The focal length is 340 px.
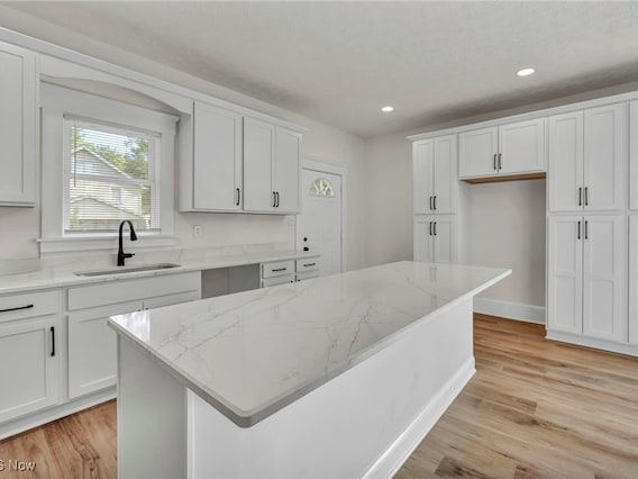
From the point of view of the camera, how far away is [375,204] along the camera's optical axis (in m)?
5.59

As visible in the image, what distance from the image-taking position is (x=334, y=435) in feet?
4.36

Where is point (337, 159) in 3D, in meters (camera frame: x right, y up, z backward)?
(0.29, 1.21, -5.14)

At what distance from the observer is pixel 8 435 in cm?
205

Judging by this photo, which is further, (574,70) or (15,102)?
(574,70)

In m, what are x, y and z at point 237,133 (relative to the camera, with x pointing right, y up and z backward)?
(-0.81, 1.06, -3.45)

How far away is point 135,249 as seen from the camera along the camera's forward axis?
3034mm

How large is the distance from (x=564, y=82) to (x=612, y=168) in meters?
1.02

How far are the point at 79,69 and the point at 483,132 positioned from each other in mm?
3887

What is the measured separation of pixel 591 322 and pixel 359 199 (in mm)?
3438

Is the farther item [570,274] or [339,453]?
[570,274]

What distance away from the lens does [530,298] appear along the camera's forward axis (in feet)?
13.5

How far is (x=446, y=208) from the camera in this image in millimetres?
4273

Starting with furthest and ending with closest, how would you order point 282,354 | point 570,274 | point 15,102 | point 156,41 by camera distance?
point 570,274, point 156,41, point 15,102, point 282,354

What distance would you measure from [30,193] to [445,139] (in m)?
4.08

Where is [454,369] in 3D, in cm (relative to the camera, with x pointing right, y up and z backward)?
(97, -93, -241)

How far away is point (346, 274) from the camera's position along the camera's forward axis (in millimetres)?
2180

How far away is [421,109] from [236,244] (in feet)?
9.25

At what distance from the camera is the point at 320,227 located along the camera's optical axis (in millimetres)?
4944

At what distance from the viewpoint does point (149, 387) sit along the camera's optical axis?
1098 mm

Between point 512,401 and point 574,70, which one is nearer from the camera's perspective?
point 512,401

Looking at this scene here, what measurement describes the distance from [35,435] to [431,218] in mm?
4154

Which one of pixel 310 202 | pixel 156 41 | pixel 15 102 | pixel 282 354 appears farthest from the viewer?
pixel 310 202
